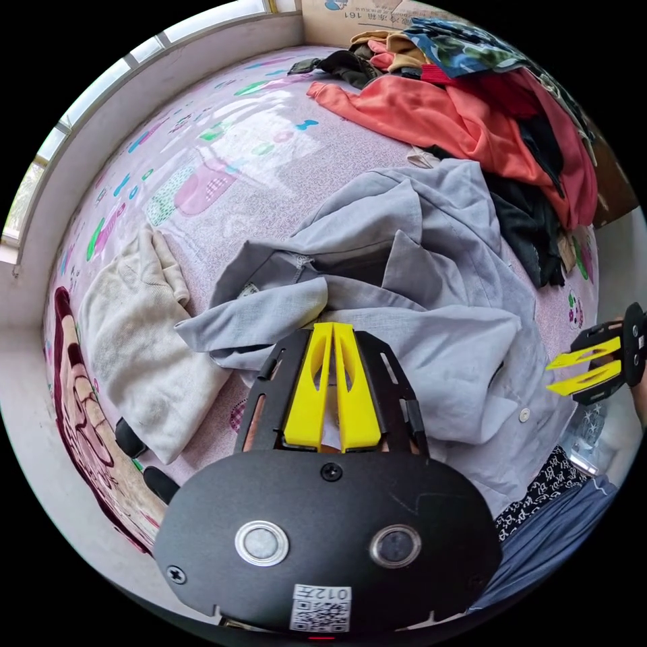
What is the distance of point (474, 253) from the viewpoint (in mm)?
169

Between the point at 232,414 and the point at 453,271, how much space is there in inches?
12.53

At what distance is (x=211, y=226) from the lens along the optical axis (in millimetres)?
218

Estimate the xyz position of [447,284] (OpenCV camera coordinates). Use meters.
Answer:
(0.137, -0.049, 0.183)

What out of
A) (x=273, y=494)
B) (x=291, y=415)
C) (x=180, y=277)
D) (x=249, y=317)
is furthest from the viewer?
(x=180, y=277)

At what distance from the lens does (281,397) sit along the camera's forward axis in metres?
0.07

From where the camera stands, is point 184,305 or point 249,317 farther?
point 184,305

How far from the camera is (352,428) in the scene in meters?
0.07

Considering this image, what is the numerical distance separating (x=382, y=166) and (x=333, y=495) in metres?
0.34

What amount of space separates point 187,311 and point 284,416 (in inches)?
8.86

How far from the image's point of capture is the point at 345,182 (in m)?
0.21

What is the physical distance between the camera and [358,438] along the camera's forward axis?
0.06m

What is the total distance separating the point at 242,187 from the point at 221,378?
0.27 m

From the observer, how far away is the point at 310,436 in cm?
6.2

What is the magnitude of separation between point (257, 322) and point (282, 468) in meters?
0.13

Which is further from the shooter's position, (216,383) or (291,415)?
(216,383)

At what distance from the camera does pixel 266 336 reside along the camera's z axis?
0.16 metres

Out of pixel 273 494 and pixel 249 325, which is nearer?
pixel 273 494

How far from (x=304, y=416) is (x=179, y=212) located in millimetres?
362

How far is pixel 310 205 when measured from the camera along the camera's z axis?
21.3cm

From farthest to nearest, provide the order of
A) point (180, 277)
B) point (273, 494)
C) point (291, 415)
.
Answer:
1. point (180, 277)
2. point (291, 415)
3. point (273, 494)

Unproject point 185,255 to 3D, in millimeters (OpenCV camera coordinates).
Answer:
(-202, -105, 217)

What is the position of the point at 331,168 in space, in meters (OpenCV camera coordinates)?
(0.009, -0.231, 0.215)
